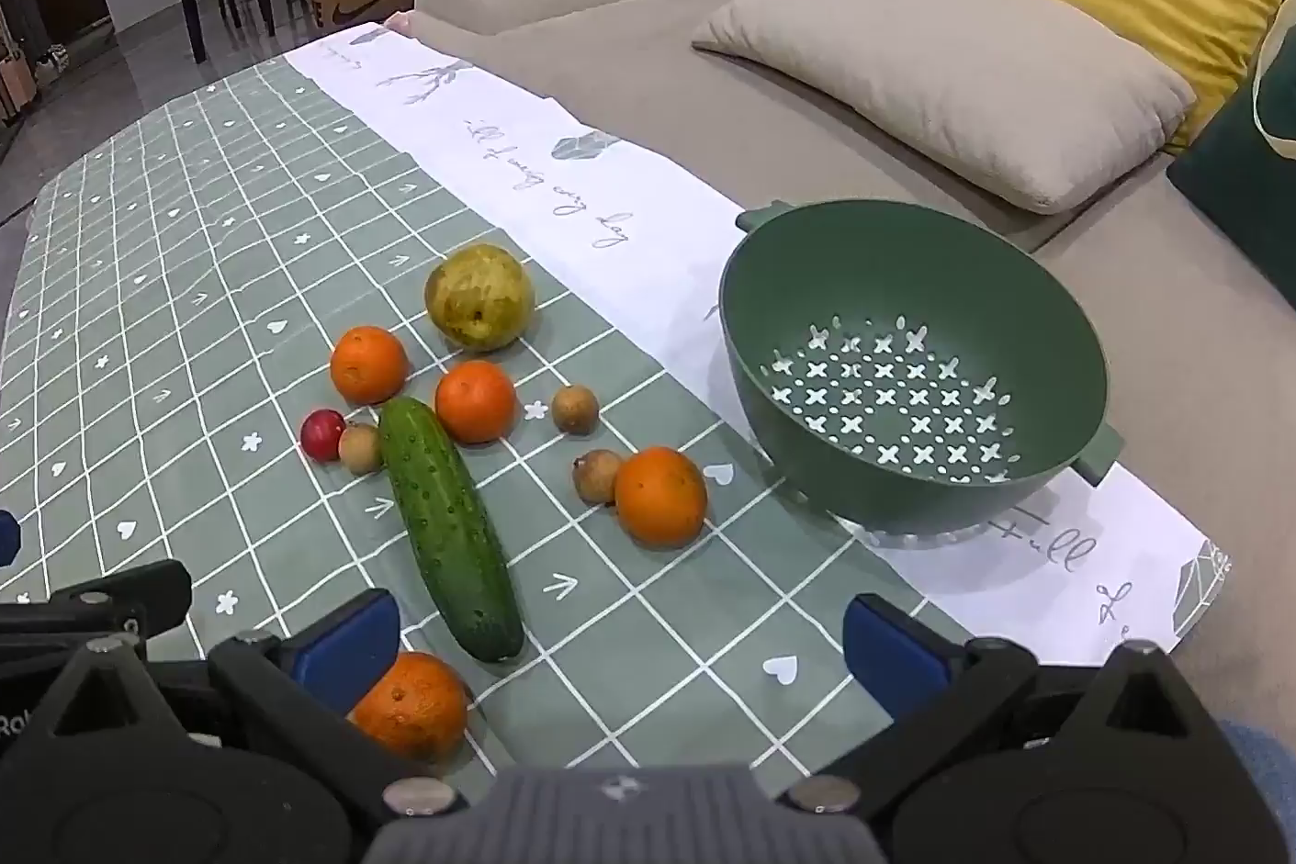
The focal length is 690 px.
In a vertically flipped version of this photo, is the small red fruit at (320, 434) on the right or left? left
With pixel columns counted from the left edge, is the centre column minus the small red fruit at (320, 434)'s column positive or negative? positive
